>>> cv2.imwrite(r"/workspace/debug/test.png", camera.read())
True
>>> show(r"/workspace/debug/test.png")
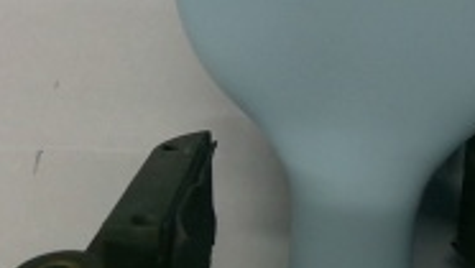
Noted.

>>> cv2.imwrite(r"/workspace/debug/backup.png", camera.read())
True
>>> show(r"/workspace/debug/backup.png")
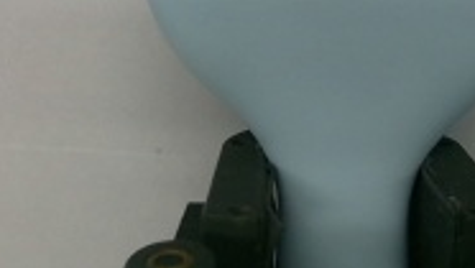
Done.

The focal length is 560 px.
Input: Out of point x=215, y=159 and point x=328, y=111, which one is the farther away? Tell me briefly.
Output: My answer is point x=215, y=159.
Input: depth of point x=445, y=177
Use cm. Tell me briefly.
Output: About 7.2 cm.
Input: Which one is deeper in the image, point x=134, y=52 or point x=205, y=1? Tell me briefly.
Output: Point x=134, y=52.
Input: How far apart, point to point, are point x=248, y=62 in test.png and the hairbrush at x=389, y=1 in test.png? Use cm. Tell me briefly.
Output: roughly 2.1 cm
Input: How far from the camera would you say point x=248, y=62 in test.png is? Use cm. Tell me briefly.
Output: About 7.9 cm.
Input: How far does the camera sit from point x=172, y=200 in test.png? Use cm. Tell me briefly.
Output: The camera is 7.5 cm from point x=172, y=200 in test.png.
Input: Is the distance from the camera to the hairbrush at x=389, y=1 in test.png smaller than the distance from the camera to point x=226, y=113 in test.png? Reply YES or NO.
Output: YES.
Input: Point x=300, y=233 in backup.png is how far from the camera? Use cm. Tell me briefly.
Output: I'd estimate 7.7 cm.
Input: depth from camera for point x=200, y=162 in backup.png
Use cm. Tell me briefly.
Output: It's roughly 11.6 cm from the lens.
